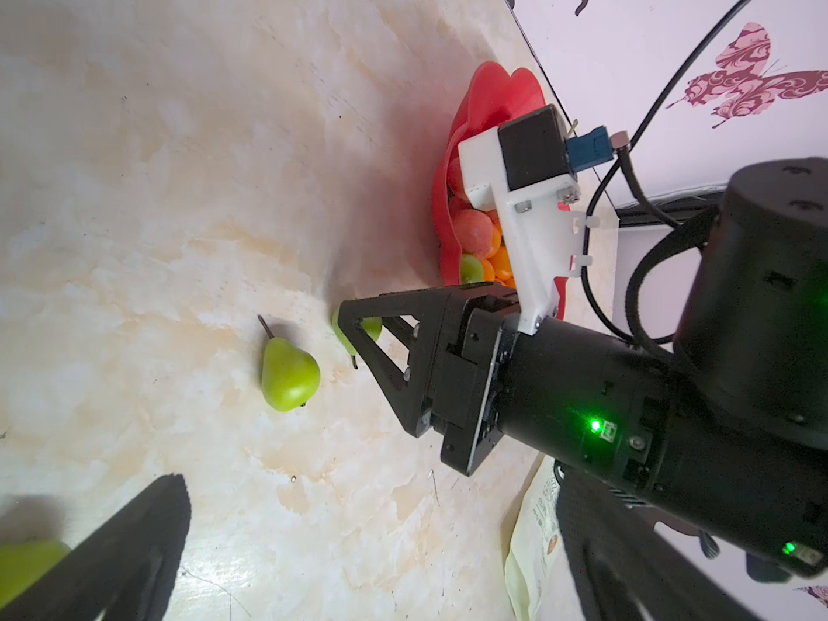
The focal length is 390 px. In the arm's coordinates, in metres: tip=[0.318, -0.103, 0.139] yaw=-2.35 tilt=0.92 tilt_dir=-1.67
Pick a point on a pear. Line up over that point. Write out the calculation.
Pear: pixel (291, 373)
Spot straight below the gripper: (170, 404)
Gap right in the picture: about 0.050 m
Gap up in the picture: about 0.010 m
Picture right, in the arm's axes = (cos(yaw), sin(yaw)) = (cos(-2.35), sin(-2.35)) = (-0.703, -0.711)
Picture up, in the arm's axes = (-sin(yaw), cos(yaw)) = (0.711, -0.703)
Move = gap right * picture right + gap up * picture up = 0.050 * (-0.703, -0.711) + 0.010 * (0.711, -0.703) = (-0.028, -0.043) m
Goal = tip + move = (0.318, -0.103) + (-0.028, -0.043) = (0.290, -0.146) m
Distance to move = sqrt((-0.028)^2 + (-0.043)^2) = 0.051 m
Lined up before the move (within 0.02 m)? 0.051 >= 0.02, so no
